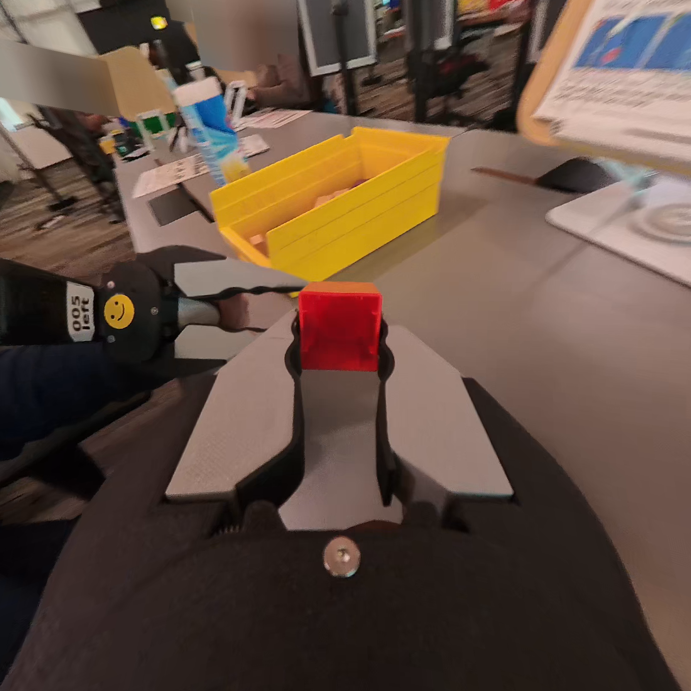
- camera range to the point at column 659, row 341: 27.2 centimeters
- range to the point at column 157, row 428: 7.5 centimeters
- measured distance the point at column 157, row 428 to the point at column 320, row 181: 56.3 centimeters
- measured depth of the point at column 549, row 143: 34.0 centimeters
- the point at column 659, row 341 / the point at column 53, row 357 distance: 57.9 centimeters
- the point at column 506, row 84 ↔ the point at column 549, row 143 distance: 423.1 centimeters
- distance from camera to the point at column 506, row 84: 334.0 centimeters
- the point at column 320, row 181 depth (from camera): 54.6 centimeters
